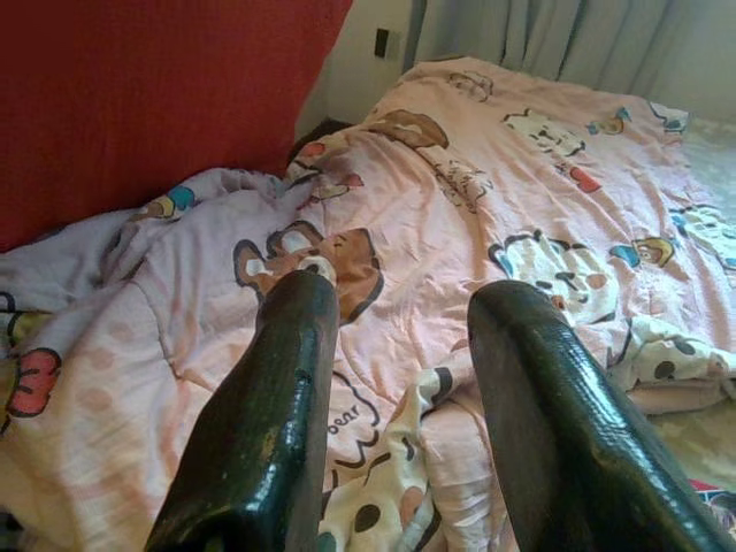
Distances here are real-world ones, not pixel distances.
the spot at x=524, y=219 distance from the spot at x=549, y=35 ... 87 cm
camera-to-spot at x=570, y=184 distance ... 85 cm
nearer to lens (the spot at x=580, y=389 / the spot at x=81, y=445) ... the spot at x=580, y=389
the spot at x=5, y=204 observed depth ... 40 cm
